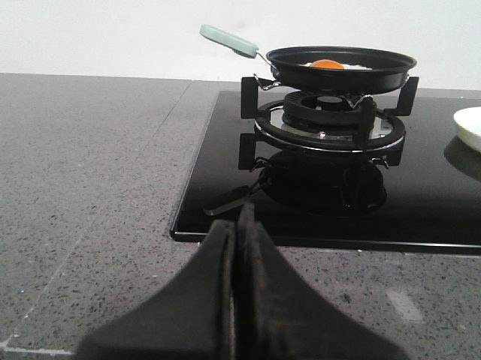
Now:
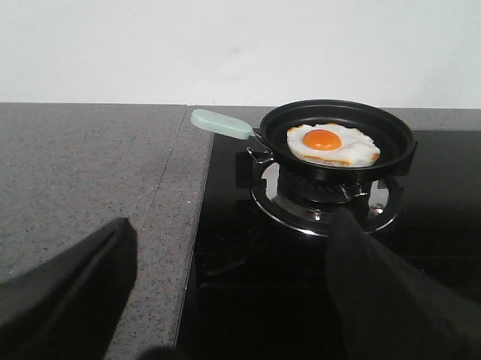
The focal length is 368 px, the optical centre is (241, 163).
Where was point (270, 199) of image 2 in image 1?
[275, 126]
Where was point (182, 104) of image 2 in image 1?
[186, 79]
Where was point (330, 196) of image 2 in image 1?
[334, 118]
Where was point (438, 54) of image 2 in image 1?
[433, 32]
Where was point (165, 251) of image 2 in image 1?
[169, 159]
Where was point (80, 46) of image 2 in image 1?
[92, 16]
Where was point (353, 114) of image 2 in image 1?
[355, 59]
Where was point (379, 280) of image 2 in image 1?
on the gripper
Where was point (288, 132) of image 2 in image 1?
hidden
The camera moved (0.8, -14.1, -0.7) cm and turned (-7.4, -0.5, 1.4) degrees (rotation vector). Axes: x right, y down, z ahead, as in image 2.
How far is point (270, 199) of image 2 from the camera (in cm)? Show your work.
In image 1: (275, 126)
Lens distortion: small
Without the rotation = (275, 126) rotated by (7.4, 0.5, -1.4) degrees = (278, 76)
Disparity in y = 76 - 199 = -123 px
Pixels from centre = 76 - 163 = -87 px
Depth = (focal length * move down - pixels from centre * move ahead) / disparity = (368 * (-14.1) - (-87) * (-0.7)) / (-123) = (-5188.8 - 60.9) / (-123) = -5249.7 / (-123) = 42.7 cm
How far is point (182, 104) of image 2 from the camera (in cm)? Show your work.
In image 1: (186, 79)
Lens distortion: small
Without the rotation = (186, 79) rotated by (7.4, 0.5, -1.4) degrees = (185, 29)
Disparity in y = 29 - 104 = -75 px
Pixels from centre = 29 - 163 = -134 px
Depth = (focal length * move down - pixels from centre * move ahead) / disparity = (368 * (-14.1) - (-134) * (-0.7)) / (-75) = (-5188.8 - 93.8) / (-75) = -5282.6 / (-75) = 70.4 cm
